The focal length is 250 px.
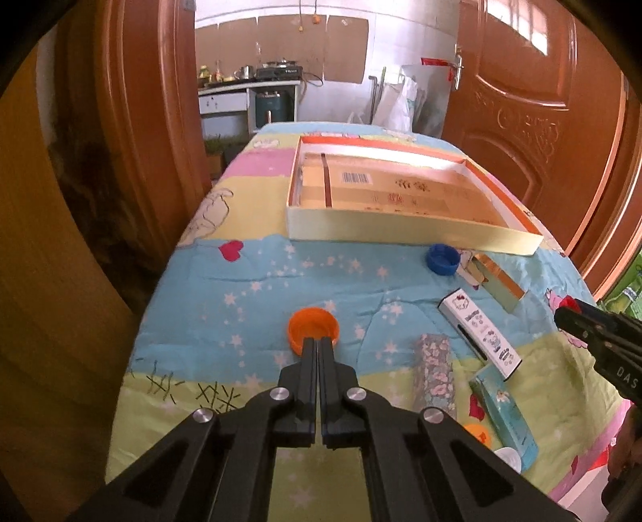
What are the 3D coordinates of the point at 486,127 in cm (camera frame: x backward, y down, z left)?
(-62.9, -57.4, -63.2)

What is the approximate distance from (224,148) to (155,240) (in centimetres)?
180.6

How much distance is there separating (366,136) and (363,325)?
48.4 centimetres

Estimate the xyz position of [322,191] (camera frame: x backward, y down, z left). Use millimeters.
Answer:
(-263, -99, -4)

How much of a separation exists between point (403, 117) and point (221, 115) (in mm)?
1346

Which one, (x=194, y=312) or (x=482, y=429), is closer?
(x=482, y=429)

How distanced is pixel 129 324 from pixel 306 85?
6.927 feet

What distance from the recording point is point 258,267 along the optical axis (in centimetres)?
18.6

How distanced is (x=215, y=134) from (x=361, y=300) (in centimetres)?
211.5

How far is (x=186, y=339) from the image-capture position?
14.0 cm

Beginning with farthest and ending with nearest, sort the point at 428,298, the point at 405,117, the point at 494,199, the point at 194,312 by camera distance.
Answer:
1. the point at 405,117
2. the point at 494,199
3. the point at 428,298
4. the point at 194,312

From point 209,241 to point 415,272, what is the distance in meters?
0.181

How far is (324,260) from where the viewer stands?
0.645 feet

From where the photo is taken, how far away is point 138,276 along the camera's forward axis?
6.51 inches

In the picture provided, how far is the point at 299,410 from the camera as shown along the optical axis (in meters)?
0.074

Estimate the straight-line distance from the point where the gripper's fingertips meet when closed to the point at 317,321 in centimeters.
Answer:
2.2

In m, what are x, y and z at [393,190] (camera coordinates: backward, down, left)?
(-0.276, -0.109, -0.091)

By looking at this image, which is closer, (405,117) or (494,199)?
(494,199)

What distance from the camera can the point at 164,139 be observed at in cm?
16.9

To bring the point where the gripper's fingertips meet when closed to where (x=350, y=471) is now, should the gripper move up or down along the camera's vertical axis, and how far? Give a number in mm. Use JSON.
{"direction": "down", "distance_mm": 62}

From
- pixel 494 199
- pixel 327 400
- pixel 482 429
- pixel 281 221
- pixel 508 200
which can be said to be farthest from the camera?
pixel 494 199

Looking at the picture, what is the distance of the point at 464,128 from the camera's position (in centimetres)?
76.2

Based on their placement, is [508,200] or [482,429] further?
[508,200]

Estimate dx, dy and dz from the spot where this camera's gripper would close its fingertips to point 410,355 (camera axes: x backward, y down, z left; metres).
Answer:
(-0.014, 0.013, -0.059)

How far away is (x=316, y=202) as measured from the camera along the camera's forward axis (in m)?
0.249

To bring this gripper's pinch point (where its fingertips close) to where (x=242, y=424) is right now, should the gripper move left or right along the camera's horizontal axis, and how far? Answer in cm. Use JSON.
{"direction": "left", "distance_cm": 2.2}

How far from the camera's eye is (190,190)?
23.4cm
